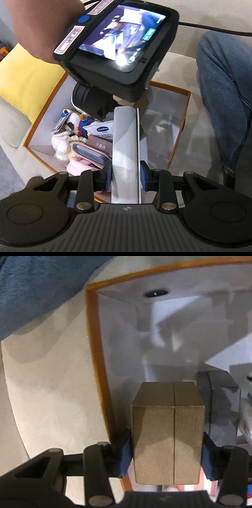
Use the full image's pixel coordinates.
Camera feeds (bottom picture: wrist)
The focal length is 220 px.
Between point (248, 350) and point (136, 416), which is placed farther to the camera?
point (248, 350)

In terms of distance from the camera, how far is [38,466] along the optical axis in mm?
85

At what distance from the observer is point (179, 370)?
0.724 ft

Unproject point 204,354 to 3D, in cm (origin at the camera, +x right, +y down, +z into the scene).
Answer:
(7.6, -2.7, 20.9)

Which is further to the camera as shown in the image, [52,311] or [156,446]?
[52,311]

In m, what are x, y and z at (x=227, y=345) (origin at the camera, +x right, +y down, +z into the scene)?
(0.098, -0.037, 0.200)

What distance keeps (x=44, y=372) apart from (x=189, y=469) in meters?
0.227

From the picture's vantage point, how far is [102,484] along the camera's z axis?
0.227 feet

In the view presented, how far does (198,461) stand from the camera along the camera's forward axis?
11.2cm

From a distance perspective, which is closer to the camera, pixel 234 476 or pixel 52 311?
pixel 234 476

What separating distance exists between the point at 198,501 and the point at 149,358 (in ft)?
0.603

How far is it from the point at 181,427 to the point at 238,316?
0.142 metres

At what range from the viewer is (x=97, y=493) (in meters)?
0.064

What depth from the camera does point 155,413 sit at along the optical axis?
11.5 cm

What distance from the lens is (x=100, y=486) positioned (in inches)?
2.68

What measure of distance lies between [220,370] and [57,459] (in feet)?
0.577

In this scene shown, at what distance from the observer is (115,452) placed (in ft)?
0.351

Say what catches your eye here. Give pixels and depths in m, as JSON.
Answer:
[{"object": "brown box", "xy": [167, 436], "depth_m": 0.114}]
